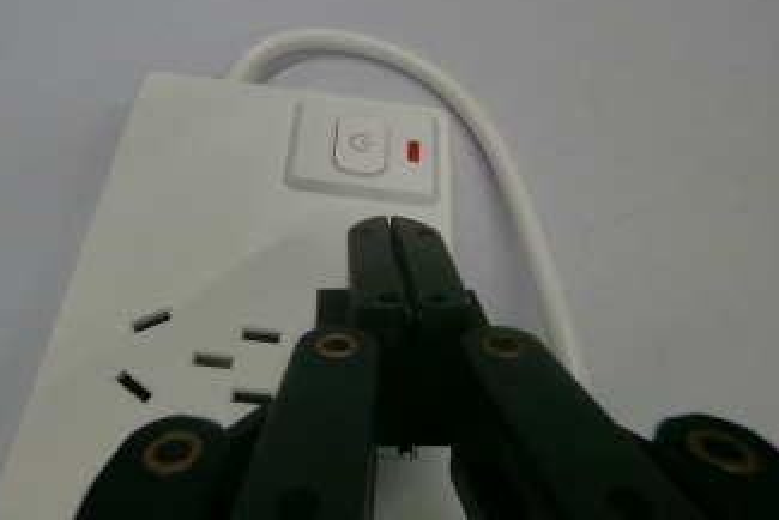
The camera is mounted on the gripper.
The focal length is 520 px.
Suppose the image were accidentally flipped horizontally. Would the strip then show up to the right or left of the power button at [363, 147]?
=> right
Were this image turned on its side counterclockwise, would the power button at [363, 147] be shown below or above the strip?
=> above
